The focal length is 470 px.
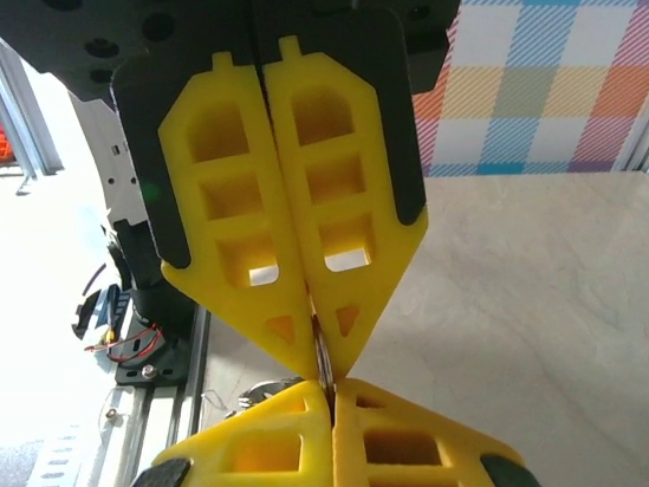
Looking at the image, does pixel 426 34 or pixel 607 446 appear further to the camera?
pixel 607 446

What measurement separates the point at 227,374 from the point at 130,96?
43.0cm

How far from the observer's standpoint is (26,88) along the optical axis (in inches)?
25.76

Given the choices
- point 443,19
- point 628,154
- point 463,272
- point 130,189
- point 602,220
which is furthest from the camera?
point 628,154

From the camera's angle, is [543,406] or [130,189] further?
[543,406]

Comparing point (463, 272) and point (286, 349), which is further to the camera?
point (463, 272)

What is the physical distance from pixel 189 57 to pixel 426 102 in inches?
27.62

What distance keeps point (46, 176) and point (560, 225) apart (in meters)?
0.794

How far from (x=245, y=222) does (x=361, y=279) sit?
0.079 feet

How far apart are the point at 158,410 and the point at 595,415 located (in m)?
0.420

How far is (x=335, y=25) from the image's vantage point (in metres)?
0.081

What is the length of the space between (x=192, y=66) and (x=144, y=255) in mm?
373

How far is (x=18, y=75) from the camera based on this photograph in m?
0.639

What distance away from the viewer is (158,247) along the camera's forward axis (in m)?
0.085

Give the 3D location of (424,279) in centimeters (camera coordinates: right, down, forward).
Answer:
(12.6, 4.5, 58.3)

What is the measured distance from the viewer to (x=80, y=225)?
645 millimetres

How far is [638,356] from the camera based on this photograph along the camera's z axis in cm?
50.3

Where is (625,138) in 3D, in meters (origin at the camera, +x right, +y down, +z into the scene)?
(0.538, -0.187, 0.817)

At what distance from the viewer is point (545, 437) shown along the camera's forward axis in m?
0.432

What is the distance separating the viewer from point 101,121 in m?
0.379

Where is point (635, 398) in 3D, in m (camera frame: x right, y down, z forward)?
(0.312, 0.156, 0.465)

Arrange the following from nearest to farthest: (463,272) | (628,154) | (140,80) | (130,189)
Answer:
(140,80) → (130,189) → (463,272) → (628,154)

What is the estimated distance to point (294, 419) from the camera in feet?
0.248
